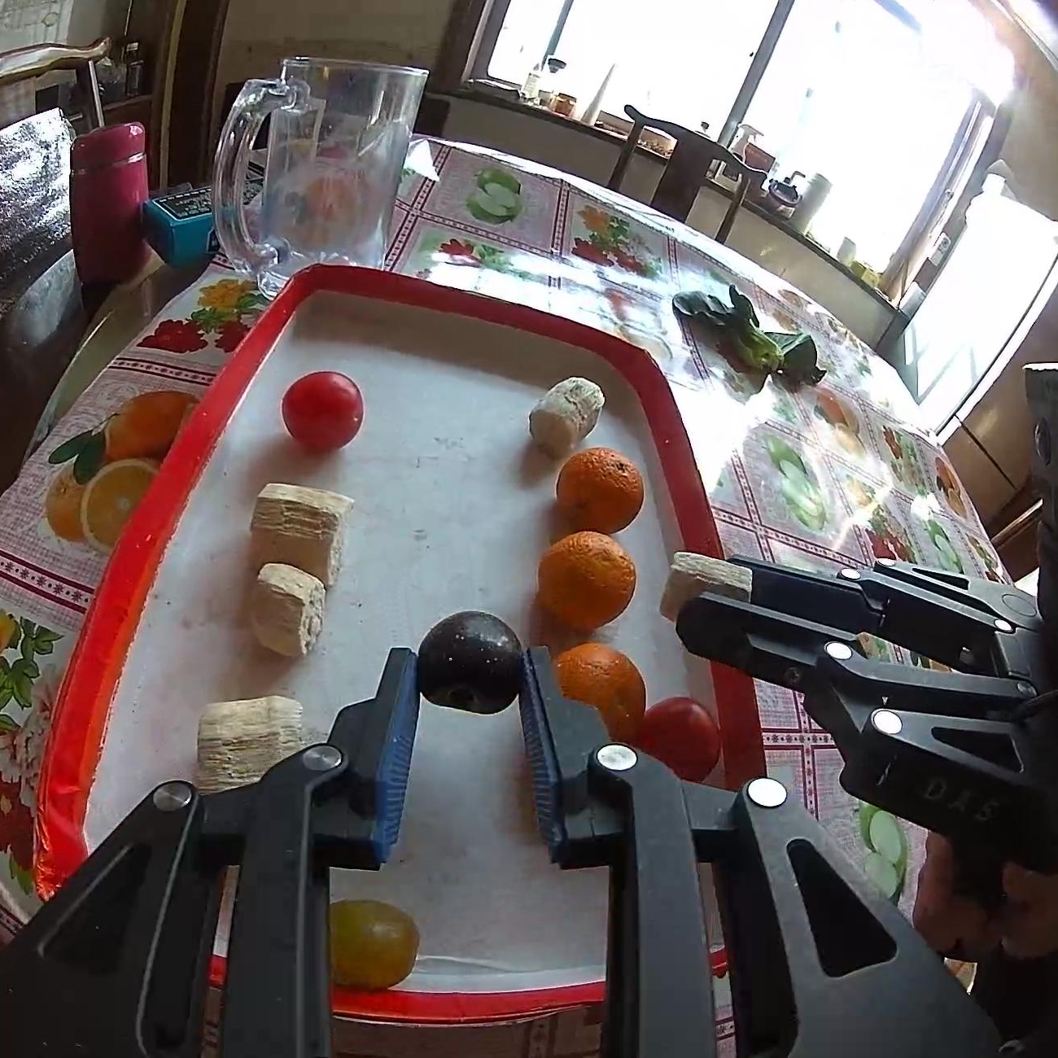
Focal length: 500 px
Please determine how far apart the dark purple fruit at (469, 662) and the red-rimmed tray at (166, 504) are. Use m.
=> About 0.109 m, straight-line.
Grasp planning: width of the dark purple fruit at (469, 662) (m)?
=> I'd say 0.026 m.
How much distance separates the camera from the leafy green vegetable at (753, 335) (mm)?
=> Somewhere near 365 mm.
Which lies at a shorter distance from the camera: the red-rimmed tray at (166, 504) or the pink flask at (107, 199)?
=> the red-rimmed tray
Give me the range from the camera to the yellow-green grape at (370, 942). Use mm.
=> It's roughly 87 mm from the lens.
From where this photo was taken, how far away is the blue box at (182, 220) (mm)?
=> Roughly 245 mm.
